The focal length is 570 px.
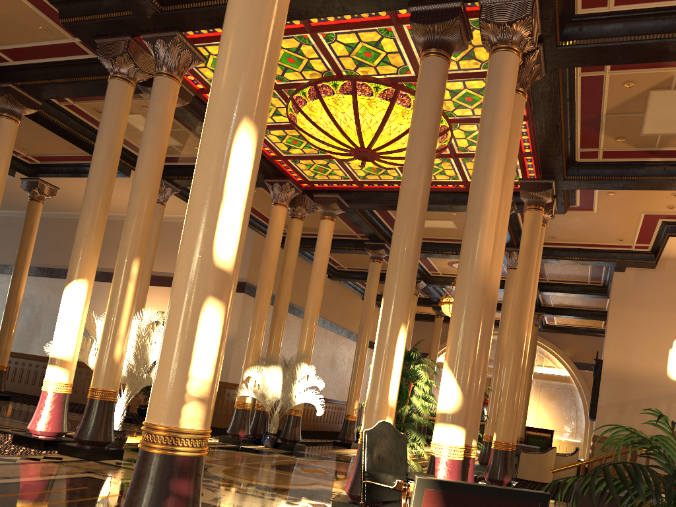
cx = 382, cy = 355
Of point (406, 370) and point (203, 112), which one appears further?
point (203, 112)

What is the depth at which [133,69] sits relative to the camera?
8352 mm

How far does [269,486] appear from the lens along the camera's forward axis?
24.1ft

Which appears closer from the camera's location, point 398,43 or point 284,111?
point 398,43

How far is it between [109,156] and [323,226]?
5.65 metres

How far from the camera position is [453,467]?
5.99 m

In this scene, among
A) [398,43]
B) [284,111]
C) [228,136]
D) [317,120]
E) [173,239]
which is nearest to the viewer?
[228,136]

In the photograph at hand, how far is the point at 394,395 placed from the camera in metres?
6.38

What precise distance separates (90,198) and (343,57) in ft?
13.6

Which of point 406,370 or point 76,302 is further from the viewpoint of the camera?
point 76,302

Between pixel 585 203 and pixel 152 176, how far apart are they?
8829 millimetres

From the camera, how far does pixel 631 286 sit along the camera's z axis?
15803 mm

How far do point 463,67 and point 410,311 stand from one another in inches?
161

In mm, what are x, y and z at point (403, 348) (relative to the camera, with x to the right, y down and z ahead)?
(222, -77, 6453)

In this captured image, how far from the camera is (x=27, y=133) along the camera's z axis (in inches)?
512

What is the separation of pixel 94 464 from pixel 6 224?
17.9 m

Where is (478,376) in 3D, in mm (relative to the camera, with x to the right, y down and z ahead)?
(1140, 249, 6862)

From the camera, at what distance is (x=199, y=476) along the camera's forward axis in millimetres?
3190

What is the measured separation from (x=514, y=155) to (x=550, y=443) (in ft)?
60.3

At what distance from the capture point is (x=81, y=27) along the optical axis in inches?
320

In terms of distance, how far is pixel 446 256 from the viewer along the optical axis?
16.9m

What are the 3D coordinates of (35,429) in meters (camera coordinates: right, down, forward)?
(-4.66, 0.99, 7.73)

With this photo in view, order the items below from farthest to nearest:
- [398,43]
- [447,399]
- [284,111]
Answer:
[284,111] → [398,43] → [447,399]
